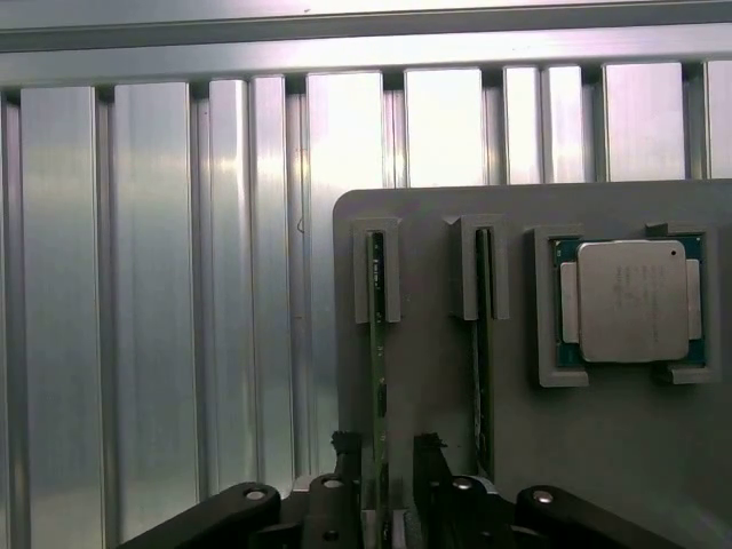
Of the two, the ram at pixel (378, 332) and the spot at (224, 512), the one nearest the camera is the spot at (224, 512).
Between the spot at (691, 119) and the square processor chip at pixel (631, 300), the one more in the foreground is the square processor chip at pixel (631, 300).
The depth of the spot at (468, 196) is 0.174 metres.
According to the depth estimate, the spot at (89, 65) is 0.186 metres from the camera.
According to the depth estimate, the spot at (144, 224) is 0.184 metres from the camera.
